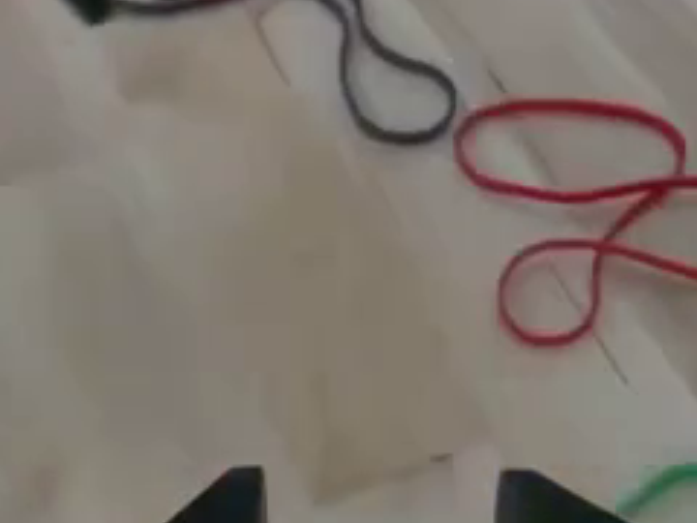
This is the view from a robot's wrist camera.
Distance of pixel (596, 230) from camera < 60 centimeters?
Yep.
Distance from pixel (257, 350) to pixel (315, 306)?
1.8 centimeters.
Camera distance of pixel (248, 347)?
22.6 centimeters.
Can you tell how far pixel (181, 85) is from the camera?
27.6 centimeters.
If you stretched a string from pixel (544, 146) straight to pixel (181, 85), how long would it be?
10.4 centimeters.
